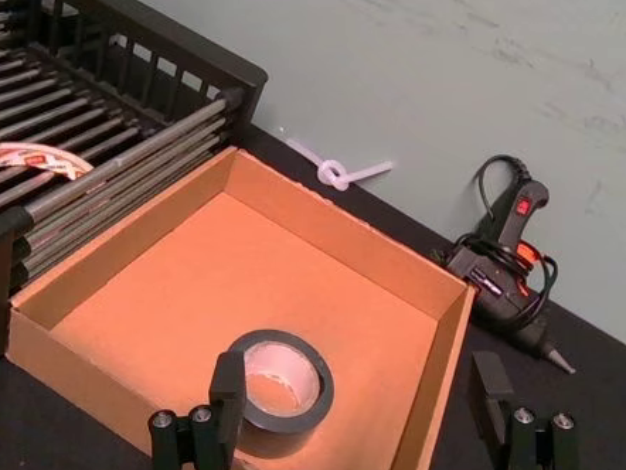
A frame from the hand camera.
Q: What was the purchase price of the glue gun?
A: The price of the glue gun cannot be determined from the photo.
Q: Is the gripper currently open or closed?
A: The gripper is open.
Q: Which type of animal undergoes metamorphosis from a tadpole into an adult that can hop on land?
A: A frog or toad
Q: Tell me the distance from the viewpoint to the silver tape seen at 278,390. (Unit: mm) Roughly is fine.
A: 312
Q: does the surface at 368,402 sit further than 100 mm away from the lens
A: yes
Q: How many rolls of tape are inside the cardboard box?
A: One roll
